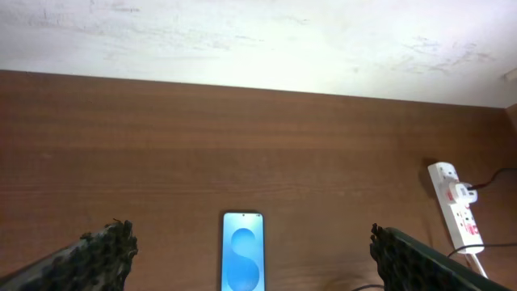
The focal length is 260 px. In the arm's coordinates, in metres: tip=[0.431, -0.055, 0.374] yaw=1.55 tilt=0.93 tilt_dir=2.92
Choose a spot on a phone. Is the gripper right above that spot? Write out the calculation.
Phone: at (243, 274)
Where the gripper would land: (195, 263)
Offset right in the picture ≈ 0.080 m
Offset up in the picture ≈ -0.015 m
Picture right, in the arm's axes = (cos(yaw), sin(yaw)) = (cos(1.55), sin(1.55)) = (0.021, 1.000)
Picture up, in the arm's axes = (-sin(yaw), cos(yaw)) = (-1.000, 0.021)
Move = offset right × picture right + offset up × picture up = 0.080 × (0.021, 1.000) + (-0.015) × (-1.000, 0.021) = (0.017, 0.080) m
Target = tip + move = (0.431, -0.055) + (0.017, 0.080) = (0.448, 0.025) m
Distance to move = √(0.017² + 0.080²) = 0.082 m
Lined up (within 0.02 m)? 0.082 ≥ 0.02, so no
